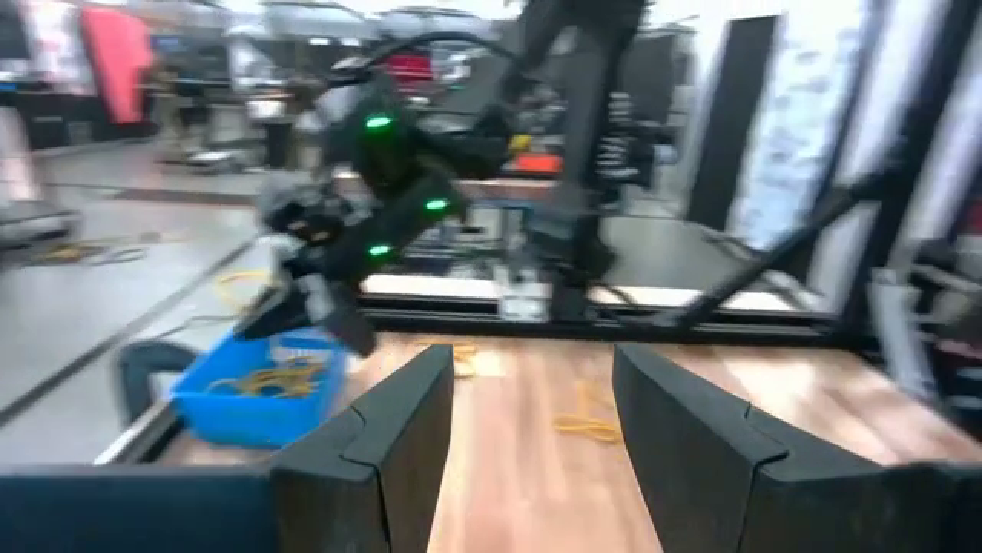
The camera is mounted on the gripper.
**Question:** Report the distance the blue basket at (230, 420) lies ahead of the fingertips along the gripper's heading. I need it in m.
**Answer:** 0.227 metres.

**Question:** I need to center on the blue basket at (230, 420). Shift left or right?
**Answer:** Left.

